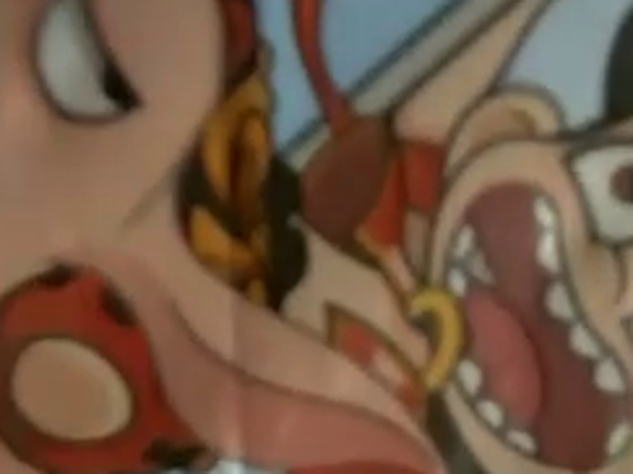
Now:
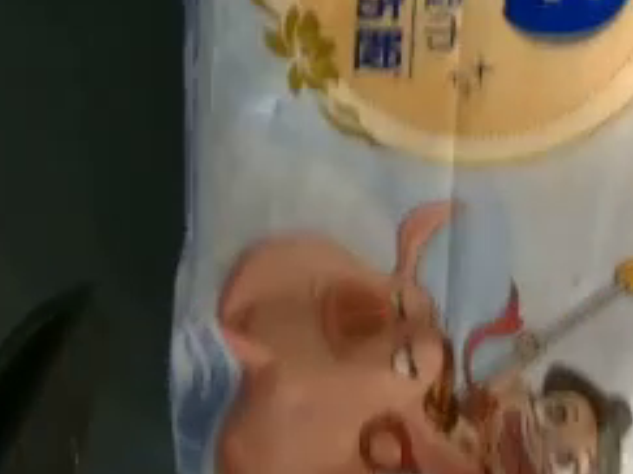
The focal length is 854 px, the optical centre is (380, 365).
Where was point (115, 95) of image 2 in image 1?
out of view
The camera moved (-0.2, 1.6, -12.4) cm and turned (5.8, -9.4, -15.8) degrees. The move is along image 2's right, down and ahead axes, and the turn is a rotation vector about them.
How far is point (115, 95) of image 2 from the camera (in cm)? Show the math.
In image 1: out of view, so can't triangulate
Depth: about 22.0 cm
